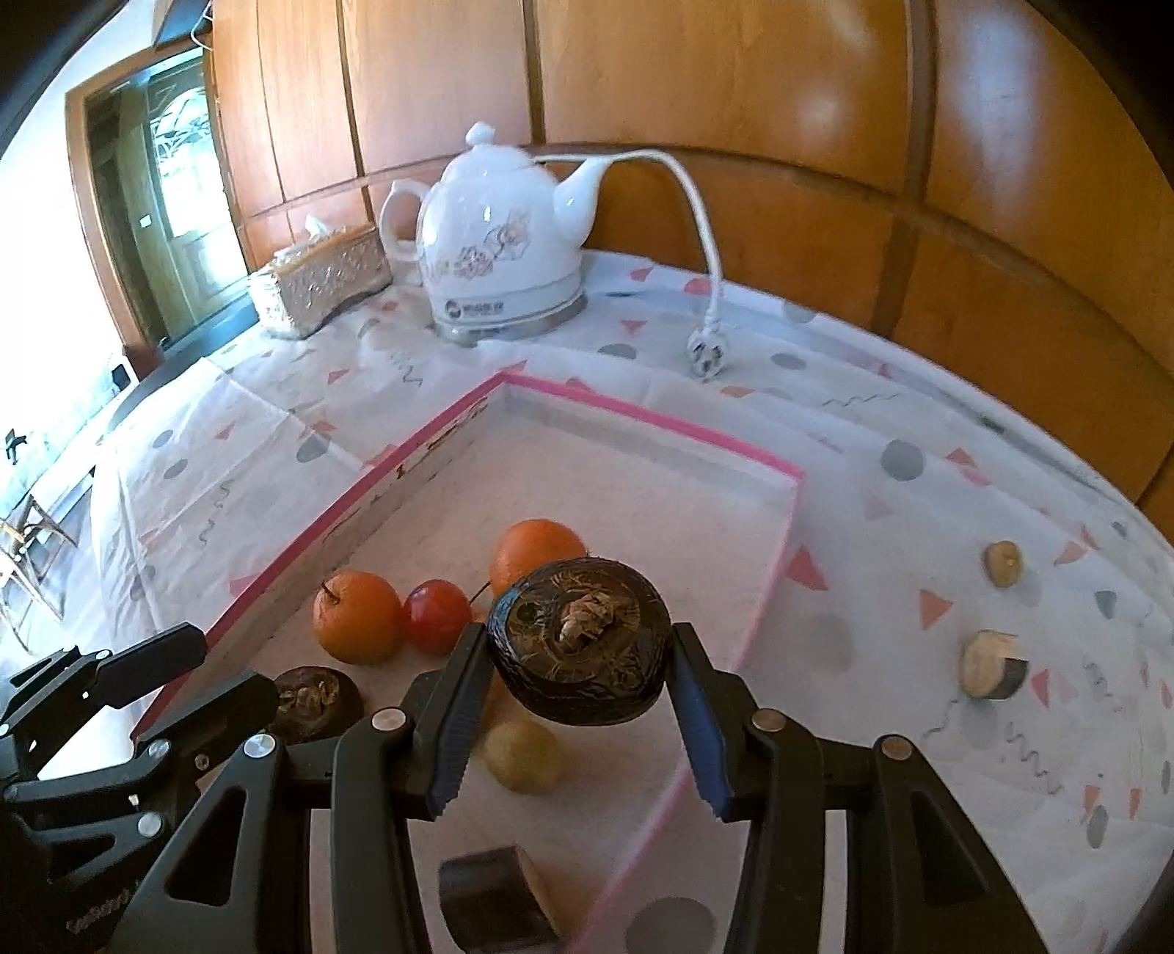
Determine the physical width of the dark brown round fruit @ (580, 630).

0.045 metres

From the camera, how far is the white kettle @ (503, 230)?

0.299 metres

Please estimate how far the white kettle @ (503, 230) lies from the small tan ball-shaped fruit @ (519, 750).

0.343 metres

